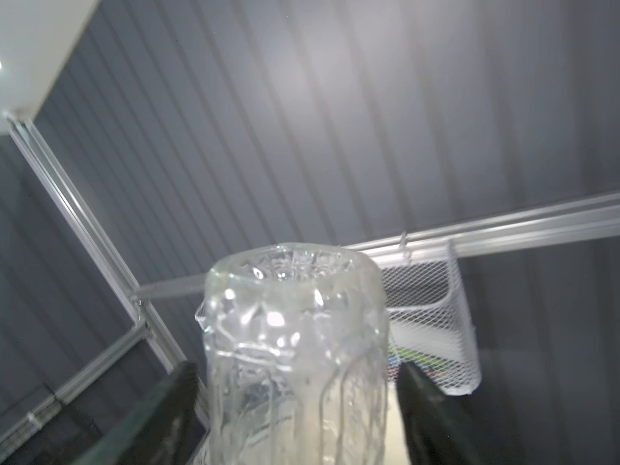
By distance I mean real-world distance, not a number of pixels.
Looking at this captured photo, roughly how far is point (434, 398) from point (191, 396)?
0.077 metres

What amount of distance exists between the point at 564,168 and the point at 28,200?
97.5 centimetres

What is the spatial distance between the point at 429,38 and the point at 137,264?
0.767 metres

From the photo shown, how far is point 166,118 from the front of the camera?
1.412ft

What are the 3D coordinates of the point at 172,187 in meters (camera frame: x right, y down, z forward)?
(-0.271, -0.083, 0.500)

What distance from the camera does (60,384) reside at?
0.588 m

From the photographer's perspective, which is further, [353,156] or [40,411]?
[40,411]

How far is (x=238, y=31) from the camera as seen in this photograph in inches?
12.71

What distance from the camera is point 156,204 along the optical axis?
544mm

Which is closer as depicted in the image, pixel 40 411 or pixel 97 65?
pixel 97 65

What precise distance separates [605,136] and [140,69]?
58.9 cm

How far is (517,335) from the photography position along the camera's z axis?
1.195 feet

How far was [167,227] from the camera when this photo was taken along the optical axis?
0.563m

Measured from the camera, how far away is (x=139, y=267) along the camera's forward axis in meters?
0.688

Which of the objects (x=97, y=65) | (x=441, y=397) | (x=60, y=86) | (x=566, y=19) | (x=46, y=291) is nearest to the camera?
(x=441, y=397)

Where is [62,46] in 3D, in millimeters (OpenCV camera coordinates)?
(-441, -310, 437)

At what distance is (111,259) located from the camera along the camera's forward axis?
2.287 feet
